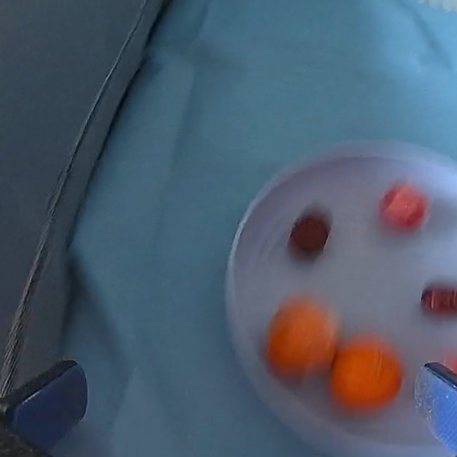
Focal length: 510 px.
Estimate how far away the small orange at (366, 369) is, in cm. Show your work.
Real size ~ 3.8 cm
Edge pixels: (366, 336), (366, 411)
Size in the image = 411 - 336 = 75 px
Depth = focal length * real size / size in the image = 510 * 3.8 / 75 = 25.8 cm
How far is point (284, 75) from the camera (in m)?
0.390
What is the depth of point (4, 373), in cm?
20.6
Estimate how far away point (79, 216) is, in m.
0.300
